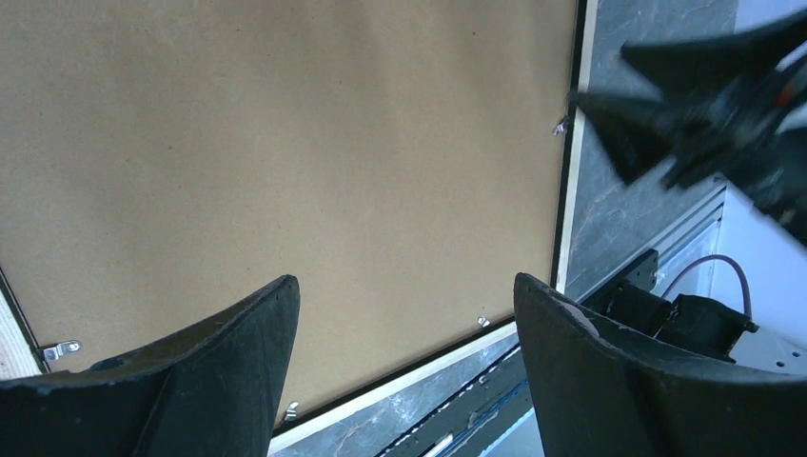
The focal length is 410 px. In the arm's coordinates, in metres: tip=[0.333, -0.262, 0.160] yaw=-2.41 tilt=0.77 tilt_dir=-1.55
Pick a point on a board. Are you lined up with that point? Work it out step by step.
Board: at (247, 140)
Spot straight below the gripper: (284, 198)
Offset right in the image ≈ -0.019 m
Offset up in the image ≈ 0.039 m
Image right, in the arm's axes = (cos(yaw), sin(yaw)) = (cos(-2.41), sin(-2.41)) = (-0.744, -0.668)
Image up, in the arm's axes = (-sin(yaw), cos(yaw)) = (0.668, -0.744)
Move = offset right · image right + offset up · image up = -0.019 · (-0.744, -0.668) + 0.039 · (0.668, -0.744) = (0.040, -0.016) m
Goal = tip + move = (0.333, -0.262) + (0.040, -0.016) = (0.373, -0.278) m
Distance to move = √(0.040² + (-0.016)²) = 0.043 m
Lined up (within 0.02 m)? 0.043 ≥ 0.02, so no
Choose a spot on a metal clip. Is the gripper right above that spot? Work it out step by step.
Metal clip: at (51, 352)
Spot straight below the gripper: (284, 198)
Offset right in the image ≈ -0.135 m
Offset up in the image ≈ -0.066 m
Image right, in the arm's axes = (cos(yaw), sin(yaw)) = (cos(-2.41), sin(-2.41)) = (-0.744, -0.668)
Image up, in the arm's axes = (-sin(yaw), cos(yaw)) = (0.668, -0.744)
Move = offset right · image right + offset up · image up = -0.135 · (-0.744, -0.668) + (-0.066) · (0.668, -0.744) = (0.056, 0.139) m
Goal = tip + move = (0.333, -0.262) + (0.056, 0.139) = (0.389, -0.123) m
Distance to move = √(0.056² + 0.139²) = 0.150 m
Lined up (within 0.02 m)? 0.150 ≥ 0.02, so no
